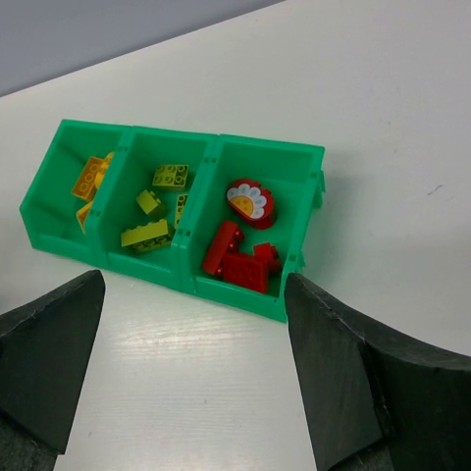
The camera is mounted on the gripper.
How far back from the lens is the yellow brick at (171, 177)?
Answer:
The camera is 50.1cm from the yellow brick at (171, 177).
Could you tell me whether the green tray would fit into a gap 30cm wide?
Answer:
Yep
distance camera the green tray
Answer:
It's 42.7cm away.
